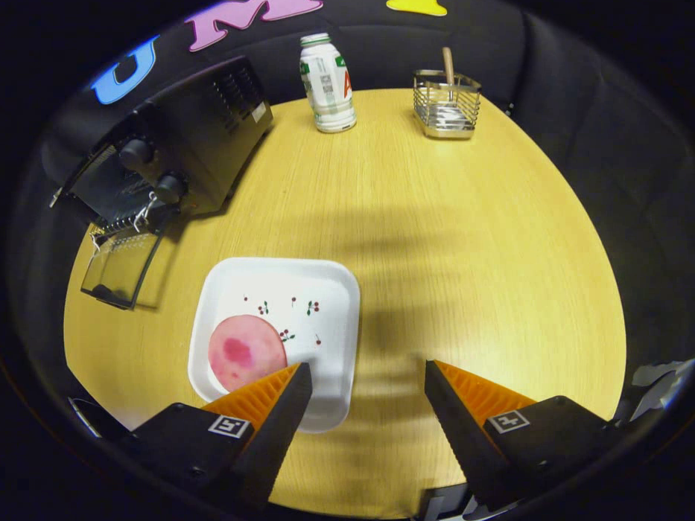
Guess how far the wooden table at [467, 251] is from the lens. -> 20.3 cm
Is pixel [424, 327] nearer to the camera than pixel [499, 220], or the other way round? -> pixel [424, 327]
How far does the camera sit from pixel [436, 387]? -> 11.0 cm
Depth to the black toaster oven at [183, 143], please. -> 17.3 cm
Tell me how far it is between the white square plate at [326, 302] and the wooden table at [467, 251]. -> 13.6 cm
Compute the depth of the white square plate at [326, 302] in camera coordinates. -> 20.4 cm
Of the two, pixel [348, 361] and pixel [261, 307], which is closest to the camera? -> pixel [348, 361]
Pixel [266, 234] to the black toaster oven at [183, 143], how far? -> 15.1 cm
